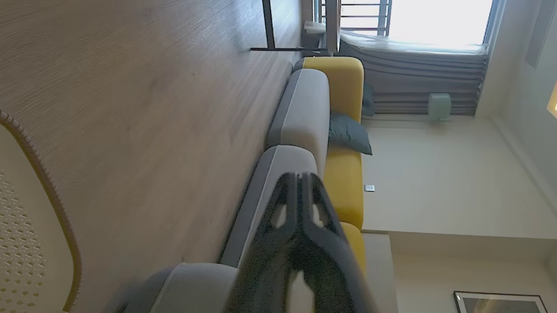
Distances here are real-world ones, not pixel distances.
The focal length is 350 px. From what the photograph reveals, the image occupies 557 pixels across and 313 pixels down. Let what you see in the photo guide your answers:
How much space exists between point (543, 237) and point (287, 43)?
2510 mm

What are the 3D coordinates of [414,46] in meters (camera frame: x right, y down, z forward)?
(1.532, -1.254, 3.717)

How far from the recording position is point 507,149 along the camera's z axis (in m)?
3.424

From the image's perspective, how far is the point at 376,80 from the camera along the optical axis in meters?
3.927

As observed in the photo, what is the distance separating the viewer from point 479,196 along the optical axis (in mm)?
2888

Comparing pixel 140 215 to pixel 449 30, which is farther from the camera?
pixel 449 30

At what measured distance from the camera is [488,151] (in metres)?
3.419

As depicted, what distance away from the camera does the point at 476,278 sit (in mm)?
2609

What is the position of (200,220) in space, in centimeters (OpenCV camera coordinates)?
(-27.2, 22.2, 125.2)

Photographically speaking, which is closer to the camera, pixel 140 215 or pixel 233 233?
pixel 140 215

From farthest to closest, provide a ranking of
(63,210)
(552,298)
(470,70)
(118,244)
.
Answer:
1. (470,70)
2. (552,298)
3. (118,244)
4. (63,210)

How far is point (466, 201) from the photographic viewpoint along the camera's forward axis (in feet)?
9.359

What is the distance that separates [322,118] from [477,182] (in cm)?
174.4

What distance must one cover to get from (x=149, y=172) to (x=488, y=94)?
13.074 ft

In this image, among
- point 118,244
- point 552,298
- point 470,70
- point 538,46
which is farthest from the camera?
point 470,70

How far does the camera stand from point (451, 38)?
3.771 metres

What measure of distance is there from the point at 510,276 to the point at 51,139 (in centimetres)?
312.1

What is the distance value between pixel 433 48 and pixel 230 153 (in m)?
3.149

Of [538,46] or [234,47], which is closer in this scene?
[234,47]

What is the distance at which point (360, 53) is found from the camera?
3796 mm

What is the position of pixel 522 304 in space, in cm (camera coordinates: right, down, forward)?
(178.6, 110.1, 240.5)

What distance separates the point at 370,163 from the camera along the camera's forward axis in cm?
333.8

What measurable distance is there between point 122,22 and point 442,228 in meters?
2.612
